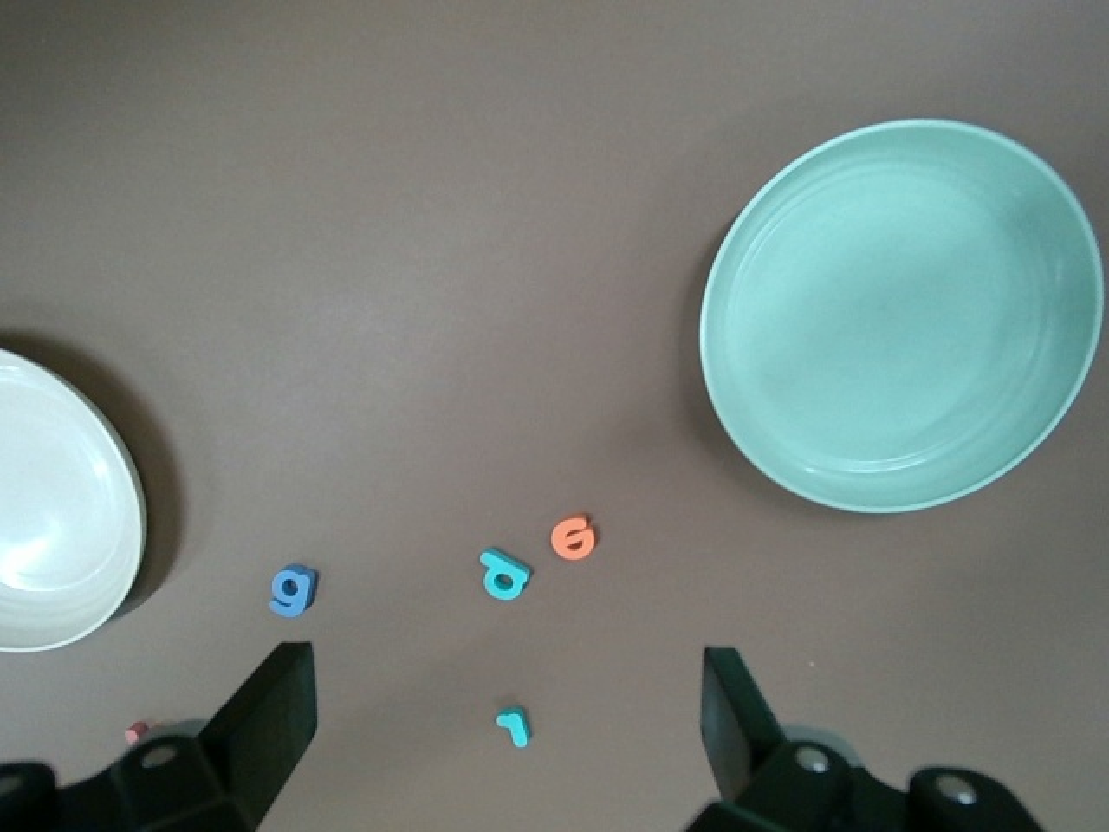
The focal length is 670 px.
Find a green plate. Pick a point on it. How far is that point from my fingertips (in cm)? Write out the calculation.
Where the fingertips would meet: pixel (514, 663), depth ≈ 16.4 cm
Green plate: pixel (903, 311), depth ≈ 35.8 cm
Forward = object depth - fingertip depth = 35.8 - 16.4 = 19.4 cm
Right of the fingertips ≈ 19.6 cm
Down from the fingertips ≈ -11.8 cm
Straight-line distance = √(forward² + right² + down²) = √(19.4² + 19.6² + (-11.8)²) = 30.0 cm
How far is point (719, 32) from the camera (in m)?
0.339
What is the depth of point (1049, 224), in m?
0.333
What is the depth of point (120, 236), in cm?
38.5
